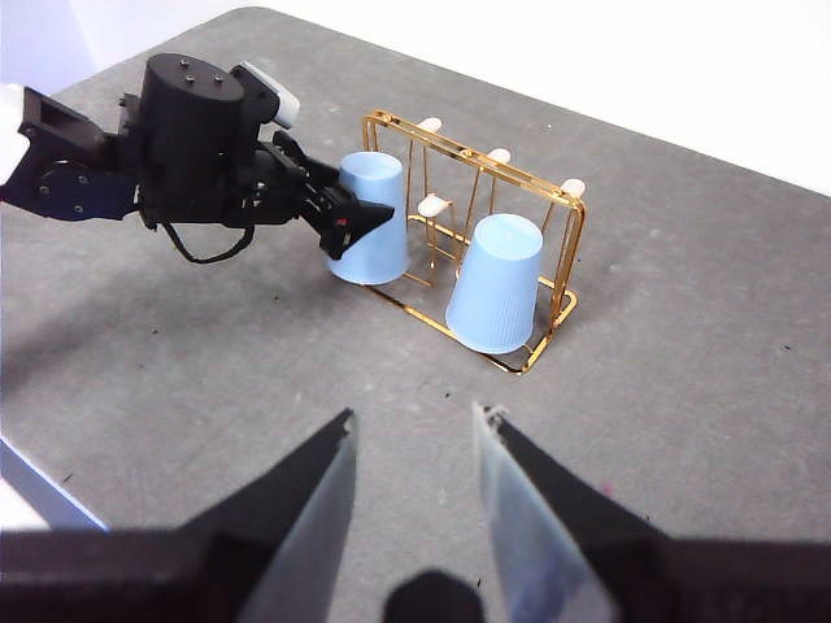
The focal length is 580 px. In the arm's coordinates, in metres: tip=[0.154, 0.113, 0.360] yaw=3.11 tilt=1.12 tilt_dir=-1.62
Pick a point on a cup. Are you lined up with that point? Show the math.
Cup: pixel (488, 314)
Where the gripper would land if lowered vertically: below the image
Gap right in the image: about 0.064 m
Gap up in the image: about 0.259 m
Image right, in the arm's axes = (cos(yaw), sin(yaw)) = (cos(3.11), sin(3.11)) = (-1.000, 0.032)
Image up, in the arm's axes = (-sin(yaw), cos(yaw)) = (-0.032, -1.000)
Move = gap right * image right + gap up * image up = 0.064 * (-1.000, 0.032) + 0.259 * (-0.032, -1.000) = (-0.072, -0.257) m
New position = tip + move = (0.154, 0.113) + (-0.072, -0.257) = (0.082, -0.144) m
Length of the move = sqrt((-0.072)^2 + (-0.257)^2) = 0.267 m
Lined up (within 0.02 m)? 0.267 >= 0.02, so no
